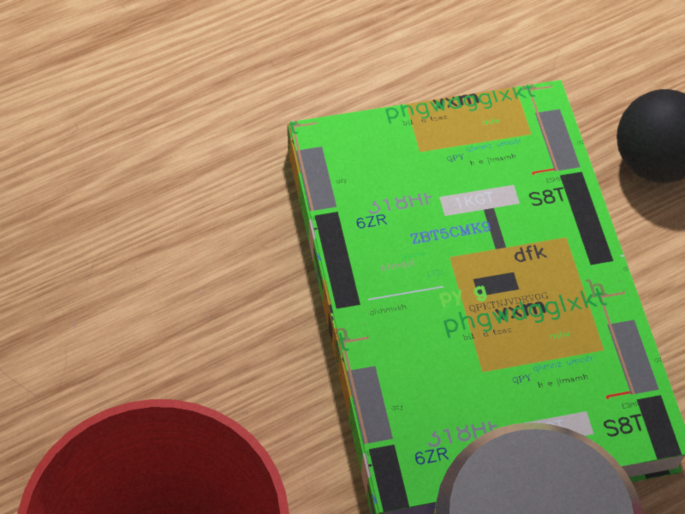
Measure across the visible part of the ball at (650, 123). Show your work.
Real size ≈ 4.0 cm
Edge pixels: (650, 91), (650, 181)
Apparent size = 181 − 91 = 90 px
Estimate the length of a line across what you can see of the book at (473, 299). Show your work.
Real size ≈ 13.2 cm
Edge pixels: (330, 332), (627, 265)
Apparent size = √((627 − 330)² + (332 − 265)²) = 304 px
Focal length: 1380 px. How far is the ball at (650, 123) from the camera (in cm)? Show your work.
Distance from the camera = focal length × real size / apparent size = 1380 × 4.0 / 90 = 61.3 cm
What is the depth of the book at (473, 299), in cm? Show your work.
Distance from the camera = focal length × real size / apparent size = 1380 × 13.2 / 304 = 59.9 cm
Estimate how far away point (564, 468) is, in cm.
44.1
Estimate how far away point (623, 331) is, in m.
0.58
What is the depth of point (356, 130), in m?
0.63
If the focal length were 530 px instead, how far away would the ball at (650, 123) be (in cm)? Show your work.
Distance from the camera = focal length × real size / apparent size = 530 × 4.0 / 90 = 23.6 cm
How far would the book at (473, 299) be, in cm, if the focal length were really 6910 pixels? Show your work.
Distance from the camera = focal length × real size / apparent size = 6910 × 13.2 / 304 = 300.0 cm
